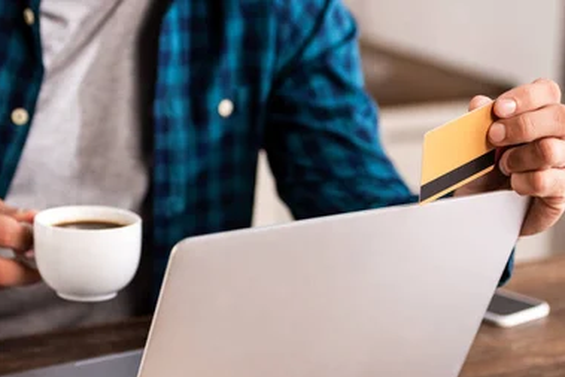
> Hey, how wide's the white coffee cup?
Approx. 8 centimeters
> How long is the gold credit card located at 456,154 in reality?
Approx. 9 centimeters
